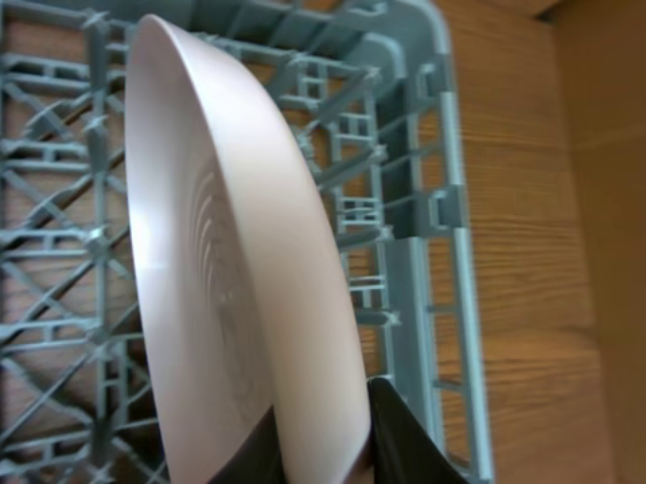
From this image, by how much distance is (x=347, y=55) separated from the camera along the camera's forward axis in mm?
343

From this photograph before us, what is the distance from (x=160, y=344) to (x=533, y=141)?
17.45 inches

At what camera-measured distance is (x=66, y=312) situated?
0.257 metres

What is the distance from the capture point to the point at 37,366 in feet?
0.816

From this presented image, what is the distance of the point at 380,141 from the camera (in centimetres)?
36.0

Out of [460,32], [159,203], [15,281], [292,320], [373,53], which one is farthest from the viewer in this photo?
[460,32]

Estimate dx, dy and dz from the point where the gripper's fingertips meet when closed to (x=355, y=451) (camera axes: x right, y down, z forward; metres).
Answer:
(0.002, -0.003, -0.030)

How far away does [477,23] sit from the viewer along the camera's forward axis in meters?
0.464

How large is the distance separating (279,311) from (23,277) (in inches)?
9.74

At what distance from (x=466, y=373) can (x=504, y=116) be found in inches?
12.07

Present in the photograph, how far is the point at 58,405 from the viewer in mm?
249

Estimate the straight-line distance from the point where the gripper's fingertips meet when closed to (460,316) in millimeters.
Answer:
203

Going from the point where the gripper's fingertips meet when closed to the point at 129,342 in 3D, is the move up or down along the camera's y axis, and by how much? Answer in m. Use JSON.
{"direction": "down", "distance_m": 0.026}

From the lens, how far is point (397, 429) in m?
0.068

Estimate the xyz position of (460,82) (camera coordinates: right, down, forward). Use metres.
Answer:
(0.141, -0.163, 0.441)

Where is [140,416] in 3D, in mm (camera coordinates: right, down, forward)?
(-109, 105, 266)

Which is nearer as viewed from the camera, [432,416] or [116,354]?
[116,354]

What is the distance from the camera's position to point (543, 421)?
424mm

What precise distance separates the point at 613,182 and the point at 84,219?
0.507 meters

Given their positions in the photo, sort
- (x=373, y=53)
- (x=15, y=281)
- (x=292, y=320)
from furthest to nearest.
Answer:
(x=373, y=53)
(x=15, y=281)
(x=292, y=320)

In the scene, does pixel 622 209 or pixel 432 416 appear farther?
pixel 622 209

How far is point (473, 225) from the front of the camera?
1.380 feet

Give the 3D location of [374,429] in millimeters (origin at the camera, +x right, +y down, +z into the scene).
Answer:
(8, 30, 71)

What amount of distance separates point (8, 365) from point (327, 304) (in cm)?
25.1

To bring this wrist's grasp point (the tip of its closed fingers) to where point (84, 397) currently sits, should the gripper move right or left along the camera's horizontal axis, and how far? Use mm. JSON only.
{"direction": "left", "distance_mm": 141}

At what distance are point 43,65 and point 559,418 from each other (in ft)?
1.732

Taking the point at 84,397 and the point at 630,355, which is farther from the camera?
the point at 630,355
